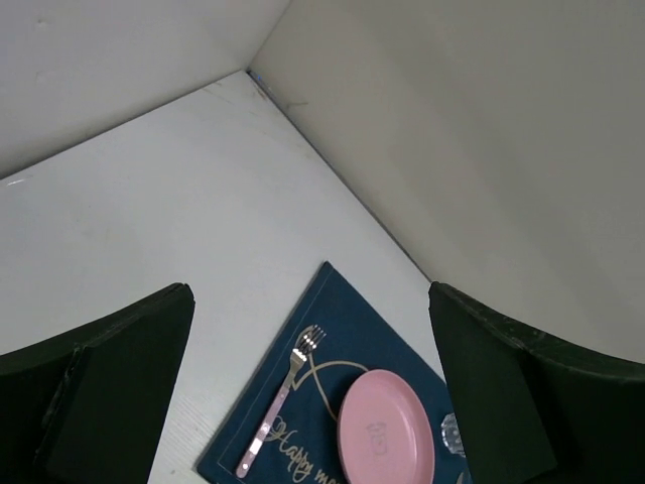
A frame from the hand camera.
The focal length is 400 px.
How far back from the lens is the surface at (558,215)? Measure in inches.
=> About 28.0 in from the camera.
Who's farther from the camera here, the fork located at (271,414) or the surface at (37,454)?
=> My answer is the fork located at (271,414).
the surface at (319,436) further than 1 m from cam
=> No
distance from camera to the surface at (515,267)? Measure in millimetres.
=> About 806 mm.
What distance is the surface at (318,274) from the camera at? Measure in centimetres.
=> It's about 64.4 cm away.
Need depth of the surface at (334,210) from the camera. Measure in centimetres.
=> Somewhere near 74.8 cm.
